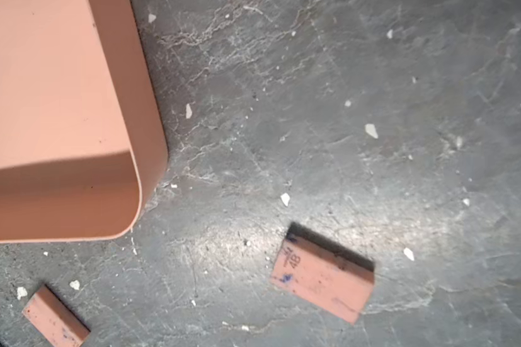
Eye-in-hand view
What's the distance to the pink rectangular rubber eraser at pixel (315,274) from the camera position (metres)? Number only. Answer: 0.206
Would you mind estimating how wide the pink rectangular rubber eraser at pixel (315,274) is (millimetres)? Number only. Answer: 26
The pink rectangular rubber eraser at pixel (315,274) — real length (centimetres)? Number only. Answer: 4.7
